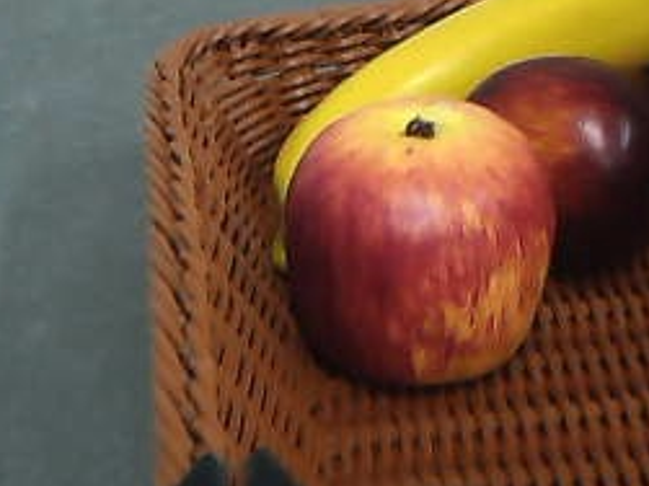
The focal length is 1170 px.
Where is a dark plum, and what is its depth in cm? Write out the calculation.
Position in the image: (590, 146)
Edges: (548, 59), (640, 244)
Apparent size = √((640 - 548)² + (244 - 59)²) = 207 px
True size ≈ 5.9 cm
Depth = focal length · true size / apparent size = 1170 · 5.9 / 207 = 33.3 cm
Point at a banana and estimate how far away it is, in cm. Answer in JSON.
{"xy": [606, 3], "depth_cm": 35.6}
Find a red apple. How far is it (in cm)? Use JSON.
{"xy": [420, 241], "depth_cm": 27.7}
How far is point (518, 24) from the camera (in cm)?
36.8
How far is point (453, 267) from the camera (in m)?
0.278
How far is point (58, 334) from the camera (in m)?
0.368
